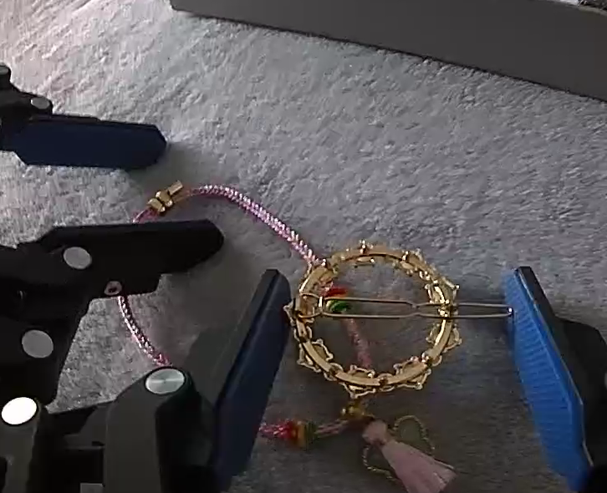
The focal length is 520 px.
How far back is the point at (257, 17) relative to the point at (423, 480), as seen by the camera? Give it in inches.

3.8 inches.

Report the depth value at the point at (522, 84). Give it in inches.

6.4 inches.

Quick one: depth of the point at (150, 247)? Give it in inches.

5.3 inches.

